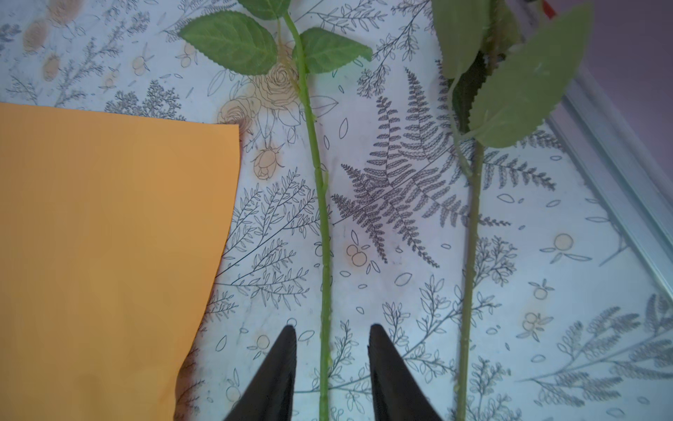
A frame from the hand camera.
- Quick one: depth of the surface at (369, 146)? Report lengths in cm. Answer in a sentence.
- Its depth is about 14.6cm.
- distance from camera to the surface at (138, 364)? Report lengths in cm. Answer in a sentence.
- I'd estimate 15.7cm.
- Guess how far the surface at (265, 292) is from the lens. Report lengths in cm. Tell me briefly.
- Around 15.1cm.
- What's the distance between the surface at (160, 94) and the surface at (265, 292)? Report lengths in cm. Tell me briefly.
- Estimated: 16.1cm.
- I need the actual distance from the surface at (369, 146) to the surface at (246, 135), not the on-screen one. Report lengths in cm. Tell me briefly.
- Roughly 8.4cm in a straight line.
